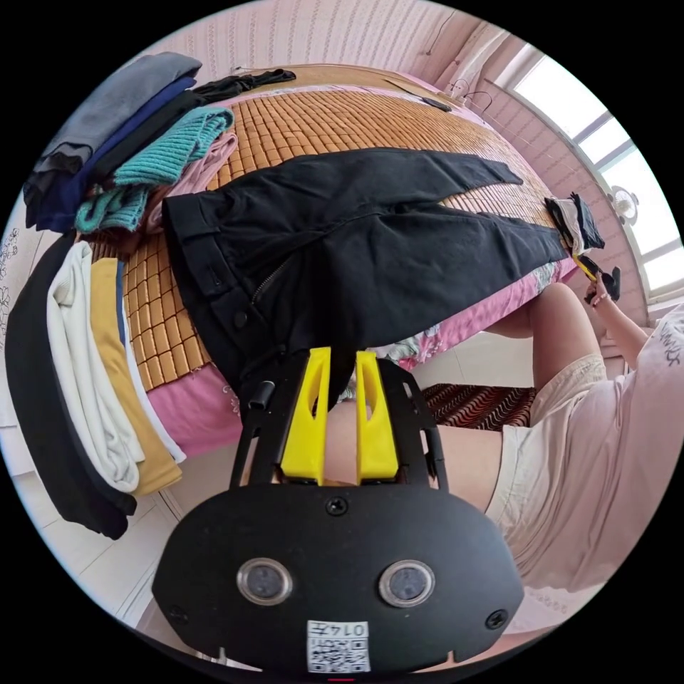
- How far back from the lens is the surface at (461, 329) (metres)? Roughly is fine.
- ~0.31 m
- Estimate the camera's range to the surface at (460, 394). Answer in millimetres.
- ~589 mm
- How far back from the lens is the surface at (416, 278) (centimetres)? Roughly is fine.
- ~25 cm
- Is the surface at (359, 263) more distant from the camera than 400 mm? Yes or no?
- no
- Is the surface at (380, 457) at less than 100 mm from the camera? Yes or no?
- yes
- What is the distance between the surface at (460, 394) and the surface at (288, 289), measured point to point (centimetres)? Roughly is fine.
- ~62 cm
